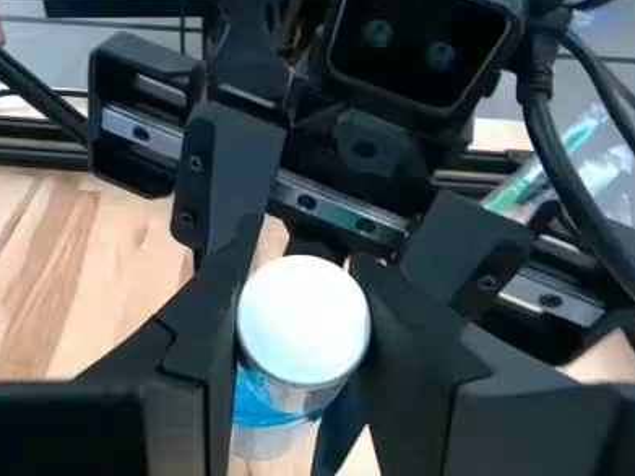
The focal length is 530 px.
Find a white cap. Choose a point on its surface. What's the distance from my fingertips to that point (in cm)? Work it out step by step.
Where the fingertips would meet: at (295, 275), depth ≈ 10.9 cm
White cap: at (302, 312), depth ≈ 8.9 cm
Forward = object depth - fingertip depth = 8.9 - 10.9 = -2.0 cm
Right of the fingertips ≈ -0.1 cm
Down from the fingertips ≈ 0.3 cm
Distance = √(forward² + right² + down²) = √((-2.0)² + (-0.1)² + 0.3²) = 2.0 cm
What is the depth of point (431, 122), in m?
0.159
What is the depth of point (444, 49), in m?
0.143
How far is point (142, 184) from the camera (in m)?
0.201
